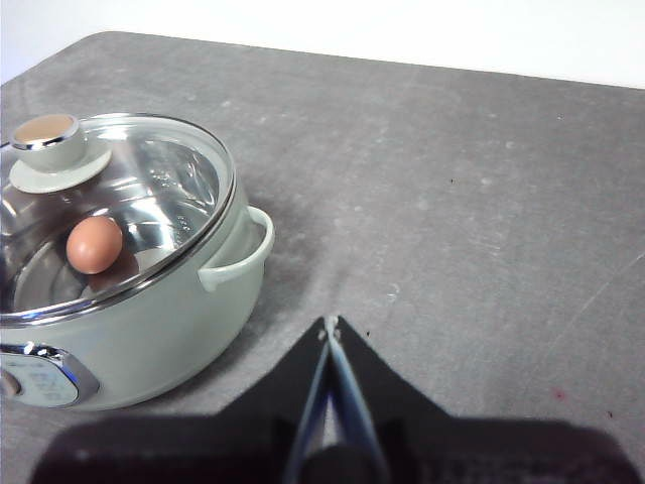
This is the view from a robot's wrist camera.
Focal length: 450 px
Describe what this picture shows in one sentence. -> A pale electric pot with a glass lid and a brown egg visible through it sits on a dark grey surface, with a dark gripper at the bottom of the view.
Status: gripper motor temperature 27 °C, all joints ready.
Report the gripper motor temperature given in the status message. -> 27 °C
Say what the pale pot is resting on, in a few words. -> A dark grey surface
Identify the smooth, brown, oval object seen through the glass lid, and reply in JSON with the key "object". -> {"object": "egg"}
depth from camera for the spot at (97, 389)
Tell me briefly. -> The spot at (97, 389) is at a depth of 32 centimeters.
